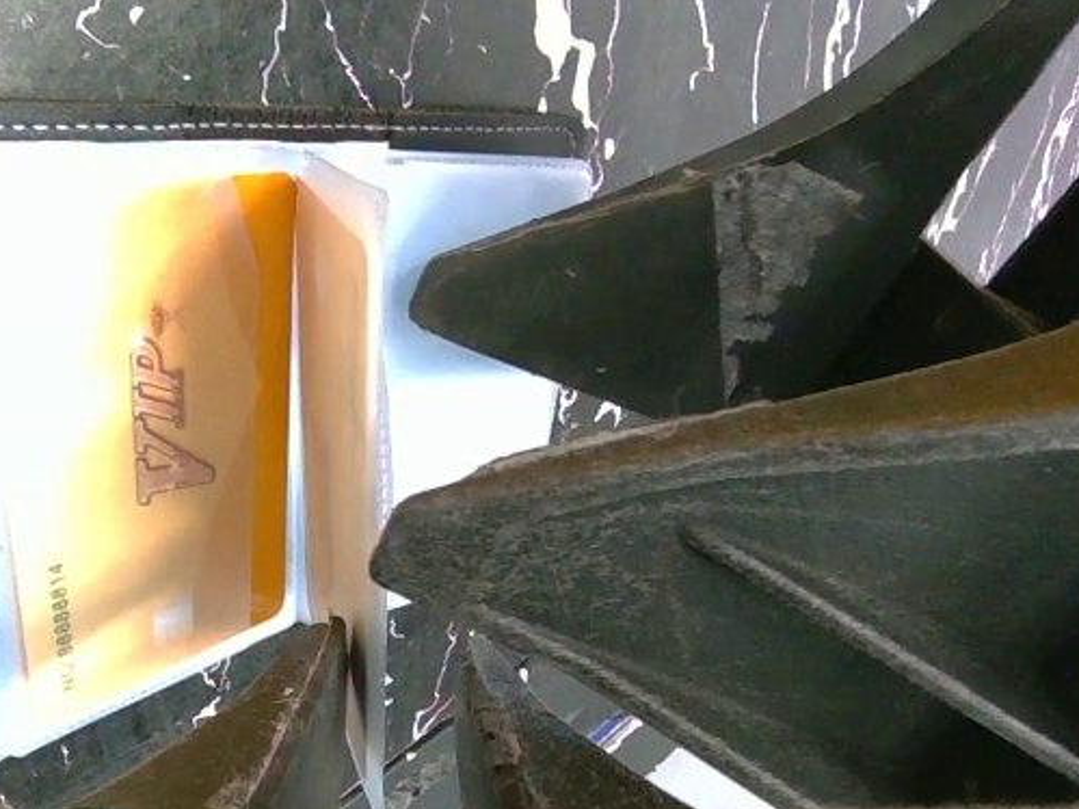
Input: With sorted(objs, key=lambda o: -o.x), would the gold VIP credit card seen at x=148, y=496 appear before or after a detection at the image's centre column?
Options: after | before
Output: after
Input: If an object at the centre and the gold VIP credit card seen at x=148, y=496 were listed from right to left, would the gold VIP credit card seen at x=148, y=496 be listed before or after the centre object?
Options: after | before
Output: after
